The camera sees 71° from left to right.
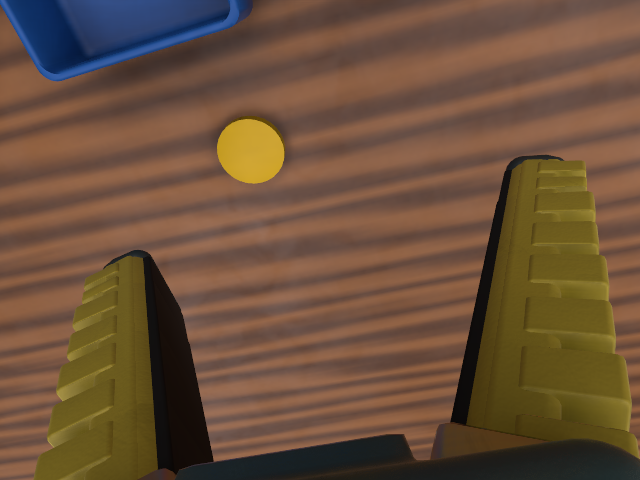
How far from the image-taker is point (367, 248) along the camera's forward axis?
308 millimetres

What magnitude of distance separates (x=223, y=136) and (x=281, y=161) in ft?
0.119

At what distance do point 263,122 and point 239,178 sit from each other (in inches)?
1.51

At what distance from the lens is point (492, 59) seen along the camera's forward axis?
0.800 feet

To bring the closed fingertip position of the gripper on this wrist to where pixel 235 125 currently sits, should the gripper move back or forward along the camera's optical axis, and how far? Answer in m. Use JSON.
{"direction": "forward", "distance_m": 0.117}

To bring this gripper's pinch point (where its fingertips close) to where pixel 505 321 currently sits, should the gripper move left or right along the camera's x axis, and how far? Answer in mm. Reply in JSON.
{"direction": "right", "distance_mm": 28}

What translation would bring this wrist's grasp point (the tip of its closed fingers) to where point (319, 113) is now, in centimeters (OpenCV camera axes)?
(-0.3, -7.5, 12.0)

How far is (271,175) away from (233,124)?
0.037m

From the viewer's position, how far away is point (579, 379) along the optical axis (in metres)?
0.061

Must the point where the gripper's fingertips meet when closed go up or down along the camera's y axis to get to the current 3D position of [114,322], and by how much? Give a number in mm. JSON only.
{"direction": "down", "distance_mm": 18}

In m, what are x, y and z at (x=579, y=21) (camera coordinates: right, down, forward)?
(0.135, -0.114, 0.234)

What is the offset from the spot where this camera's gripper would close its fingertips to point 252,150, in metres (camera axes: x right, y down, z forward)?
(-0.042, -0.054, 0.122)

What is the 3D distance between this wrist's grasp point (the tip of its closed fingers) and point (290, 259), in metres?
0.176

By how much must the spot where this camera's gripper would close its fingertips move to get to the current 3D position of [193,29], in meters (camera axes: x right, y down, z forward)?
(-0.058, -0.095, 0.058)

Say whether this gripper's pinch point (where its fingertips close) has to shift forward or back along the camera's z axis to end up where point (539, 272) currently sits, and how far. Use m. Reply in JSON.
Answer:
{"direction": "back", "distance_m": 0.059}

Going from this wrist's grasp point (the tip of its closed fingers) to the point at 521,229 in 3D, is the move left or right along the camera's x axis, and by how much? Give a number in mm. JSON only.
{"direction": "right", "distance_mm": 40}

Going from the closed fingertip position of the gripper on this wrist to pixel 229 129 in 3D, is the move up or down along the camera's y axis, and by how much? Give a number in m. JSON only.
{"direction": "up", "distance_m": 0.065}

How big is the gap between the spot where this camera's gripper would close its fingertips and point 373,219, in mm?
160

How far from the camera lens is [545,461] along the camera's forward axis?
0.044 meters

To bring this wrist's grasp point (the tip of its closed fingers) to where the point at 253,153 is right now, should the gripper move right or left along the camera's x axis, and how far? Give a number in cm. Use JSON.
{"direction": "left", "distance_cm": 4.1}
